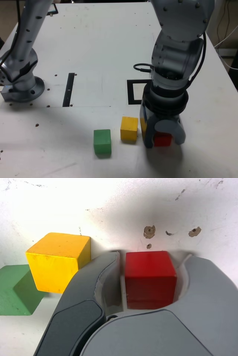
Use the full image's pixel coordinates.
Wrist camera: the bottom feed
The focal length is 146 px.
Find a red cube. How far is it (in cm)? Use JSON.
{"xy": [149, 280], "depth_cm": 11.0}
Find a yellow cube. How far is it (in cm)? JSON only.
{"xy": [59, 261], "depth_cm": 11.0}
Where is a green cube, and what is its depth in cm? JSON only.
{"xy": [15, 288], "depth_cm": 13.5}
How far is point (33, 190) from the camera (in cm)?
11.8
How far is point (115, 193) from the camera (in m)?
0.115
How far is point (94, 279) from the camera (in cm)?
9.1
